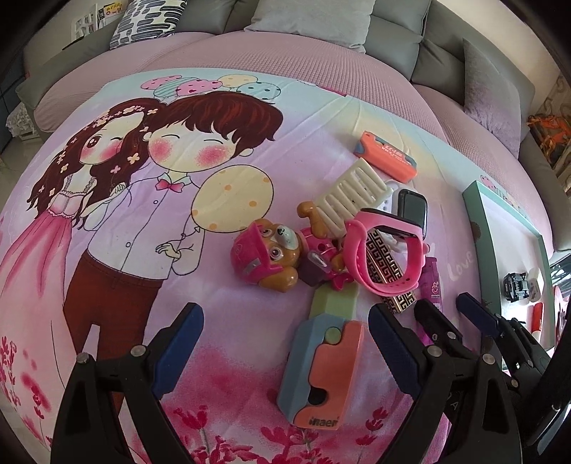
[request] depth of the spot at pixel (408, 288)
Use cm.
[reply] 12.0 centimetres
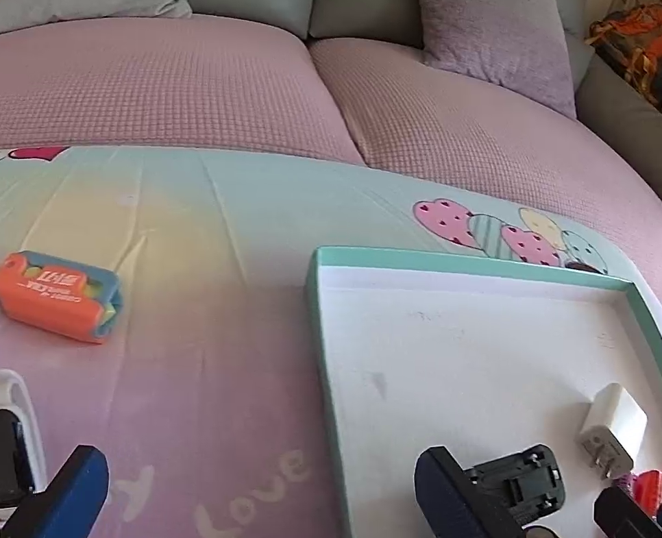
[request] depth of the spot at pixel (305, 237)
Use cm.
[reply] 26.3 centimetres
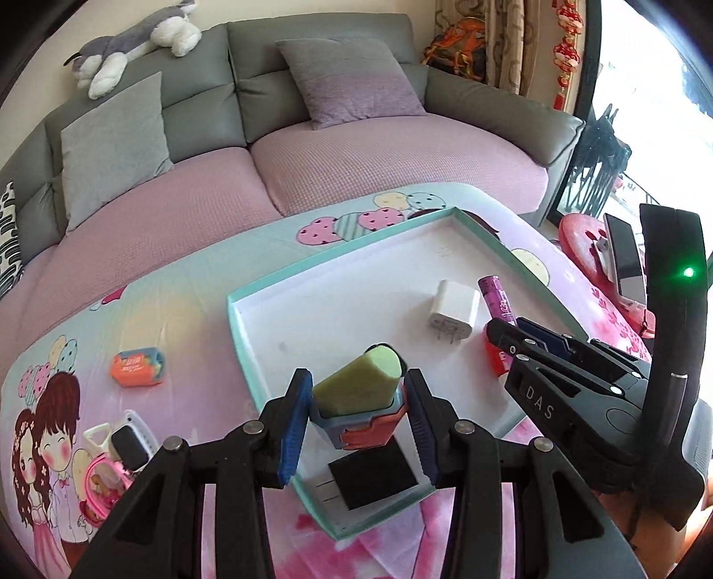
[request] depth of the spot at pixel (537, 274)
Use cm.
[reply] 28.2 centimetres
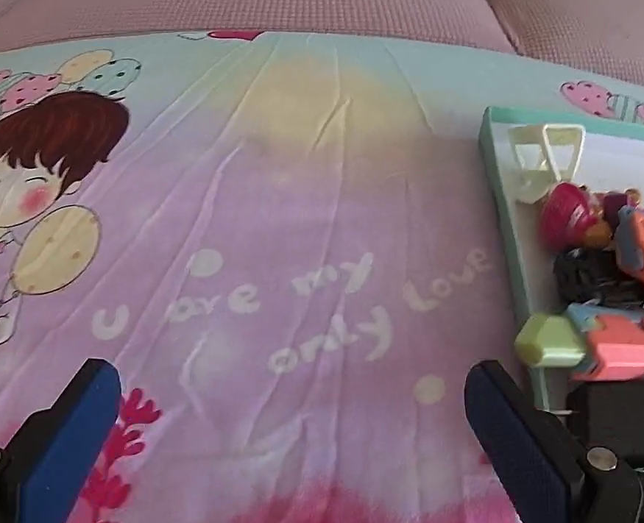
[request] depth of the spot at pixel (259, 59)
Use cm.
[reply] 34.5 centimetres
